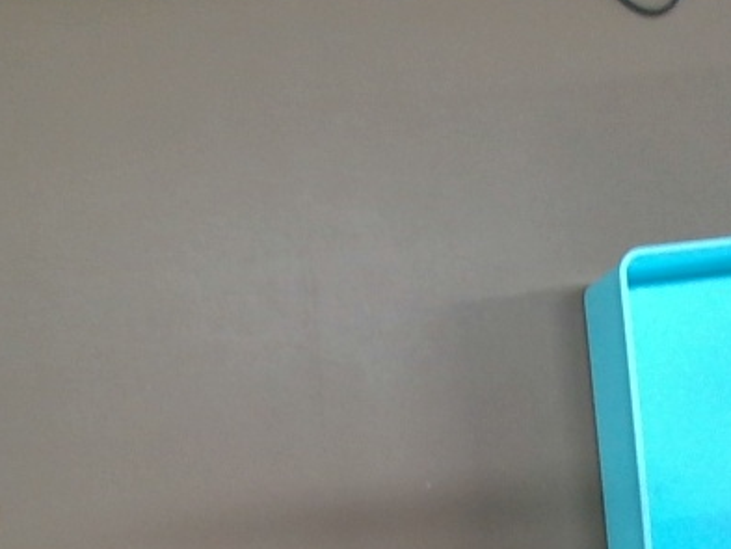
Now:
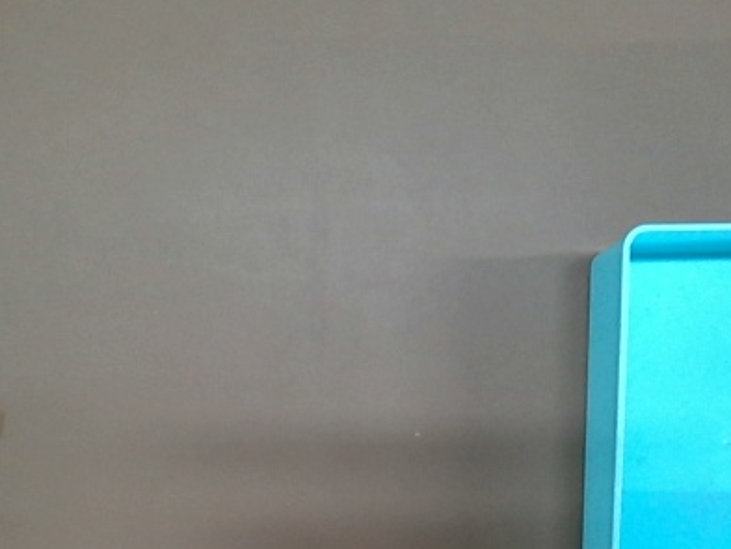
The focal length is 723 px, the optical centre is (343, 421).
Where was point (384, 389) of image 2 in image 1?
[390, 442]
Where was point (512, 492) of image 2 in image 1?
[532, 534]
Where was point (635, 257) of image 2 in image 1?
[631, 282]
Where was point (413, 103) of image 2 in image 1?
[390, 156]
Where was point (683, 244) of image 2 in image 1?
[675, 266]
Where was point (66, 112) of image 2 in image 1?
[44, 196]
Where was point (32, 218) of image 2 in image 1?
[16, 303]
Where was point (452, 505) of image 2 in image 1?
out of view
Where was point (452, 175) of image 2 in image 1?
[436, 222]
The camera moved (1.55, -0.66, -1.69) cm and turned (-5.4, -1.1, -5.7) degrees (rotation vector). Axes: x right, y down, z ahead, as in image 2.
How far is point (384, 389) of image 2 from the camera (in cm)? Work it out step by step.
In image 1: (390, 442)
Lens distortion: small
Corrected for the turn = (390, 442) rotated by (5.4, 1.1, 5.7) degrees = (405, 379)
Shift in x = 405 − 384 = 21 px
Pixels from centre = 405 − 343 = 62 px
Depth = (focal length × move right − pixels from centre × move ahead) ÷ shift = (723 × 1.55 − 62 × (-1.69)) ÷ 21 = (1120.65 − (-104.78)) ÷ 21 = 1225.43 ÷ 21 = 58.4 cm
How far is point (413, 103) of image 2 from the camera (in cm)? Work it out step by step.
In image 1: (390, 156)
Lens distortion: small
Corrected for the turn = (390, 156) rotated by (5.4, 1.1, 5.7) degrees = (437, 82)
Shift in x = 437 − 413 = 24 px
Pixels from centre = 437 − 343 = 94 px
Depth = (focal length × move right − pixels from centre × move ahead) ÷ shift = (723 × 1.55 − 94 × (-1.69)) ÷ 24 = (1120.65 − (-158.86)) ÷ 24 = 1279.51 ÷ 24 = 53.3 cm
